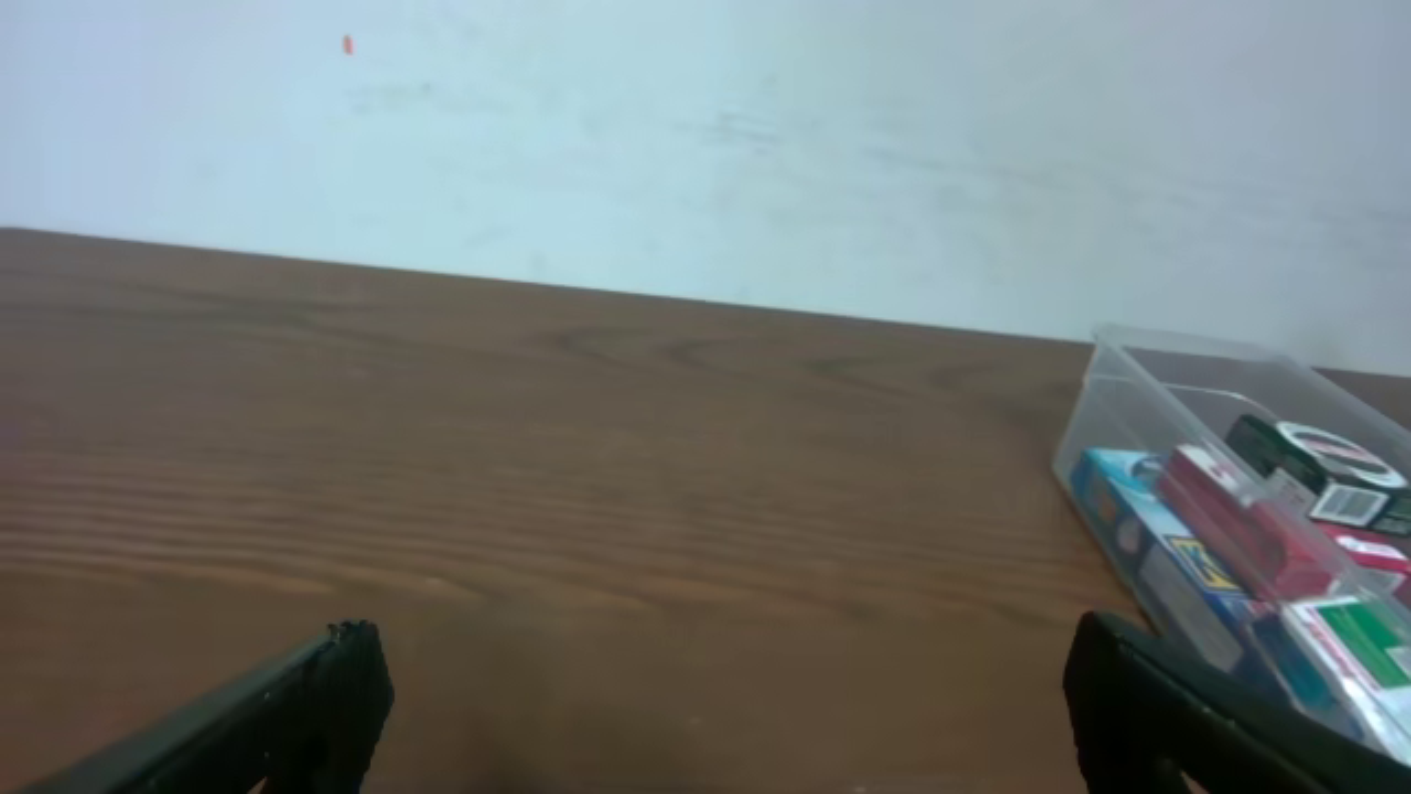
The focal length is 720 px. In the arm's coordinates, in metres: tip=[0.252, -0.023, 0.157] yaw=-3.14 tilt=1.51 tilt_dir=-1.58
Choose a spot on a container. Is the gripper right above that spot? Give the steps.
Container: pixel (1257, 594)
Going straight down, the gripper lands: below the picture
Offset right in the picture ≈ 0.264 m
Offset up in the picture ≈ 0.165 m
Picture right, in the arm's axes = (cos(yaw), sin(yaw)) = (cos(-3.14), sin(-3.14)) = (-1.000, -0.002)
Picture up, in the arm's axes = (-sin(yaw), cos(yaw)) = (0.002, -1.000)
Move = offset right * picture right + offset up * picture up = 0.264 * (-1.000, -0.002) + 0.165 * (0.002, -1.000) = (-0.264, -0.166) m
Target = tip + move = (0.252, -0.023) + (-0.264, -0.166) = (-0.012, -0.189) m
Length of the move = sqrt((-0.264)^2 + (-0.166)^2) = 0.312 m
Lined up (within 0.02 m)? 0.312 >= 0.02, so no
